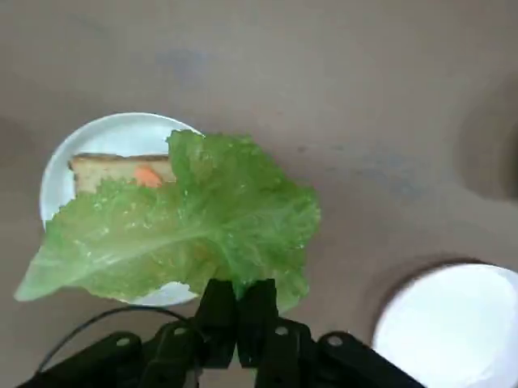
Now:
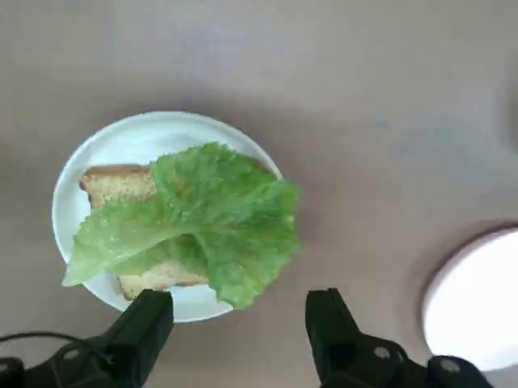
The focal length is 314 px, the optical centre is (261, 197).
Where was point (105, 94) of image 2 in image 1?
[104, 95]
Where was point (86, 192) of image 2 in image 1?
[73, 172]
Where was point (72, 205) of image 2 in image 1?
[60, 182]
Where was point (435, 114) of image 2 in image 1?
[384, 146]
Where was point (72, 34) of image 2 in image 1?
[85, 46]
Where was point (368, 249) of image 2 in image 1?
[320, 263]
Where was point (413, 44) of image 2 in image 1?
[366, 85]
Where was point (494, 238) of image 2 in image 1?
[439, 270]
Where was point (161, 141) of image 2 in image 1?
[142, 138]
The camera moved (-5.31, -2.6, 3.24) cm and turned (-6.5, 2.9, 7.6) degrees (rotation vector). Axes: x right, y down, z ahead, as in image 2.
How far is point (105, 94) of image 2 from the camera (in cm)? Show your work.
In image 1: (104, 95)
Lens distortion: small
With the camera's turn undone = (104, 95) rotated by (6.5, -2.9, -7.6) degrees = (61, 75)
Disparity in x = 61 - 105 = -44 px
Pixels from centre = 61 - 261 = -200 px
Depth = (focal length * move right - pixels from centre * move ahead) / disparity = (314 * (-5.31) - (-200) * 3.24) / (-44) = (-1667.34 - (-648)) / (-44) = -1019.34 / (-44) = 23.2 cm
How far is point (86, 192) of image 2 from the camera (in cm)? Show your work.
In image 1: (73, 172)
Lens distortion: small
With the camera's turn undone = (73, 172) rotated by (6.5, -2.9, -7.6) degrees = (44, 162)
Disparity in x = 44 - 86 = -42 px
Pixels from centre = 44 - 261 = -217 px
Depth = (focal length * move right - pixels from centre * move ahead) / disparity = (314 * (-5.31) - (-217) * 3.24) / (-42) = (-1667.34 - (-703.08)) / (-42) = -964.26 / (-42) = 23.0 cm
